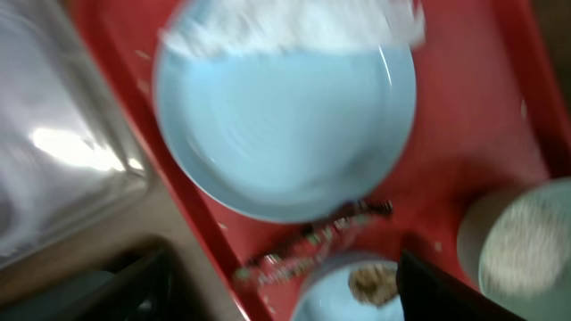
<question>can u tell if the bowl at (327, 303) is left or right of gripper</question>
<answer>To reach the bowl at (327, 303), the hand has to go right.</answer>
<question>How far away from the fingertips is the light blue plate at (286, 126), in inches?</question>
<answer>The gap between the jaw tips and the light blue plate at (286, 126) is about 5.8 in.</answer>
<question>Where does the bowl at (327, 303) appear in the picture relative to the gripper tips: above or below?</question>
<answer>In the picture, the bowl at (327, 303) is below the gripper tips.</answer>
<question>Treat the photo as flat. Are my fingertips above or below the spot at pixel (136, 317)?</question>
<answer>In the photo, the fingertips are above the spot at pixel (136, 317).</answer>
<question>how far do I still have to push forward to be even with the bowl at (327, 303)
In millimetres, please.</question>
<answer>Counting only the direction the gripper points, the bowl at (327, 303) is ahead of the jaw tips by 99 mm.</answer>
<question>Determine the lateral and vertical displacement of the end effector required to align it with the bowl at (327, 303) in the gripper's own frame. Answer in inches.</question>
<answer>The alignment correction needed for the bowl at (327, 303) in the gripper frame is 1.5 in to the right and 5.8 in down.</answer>
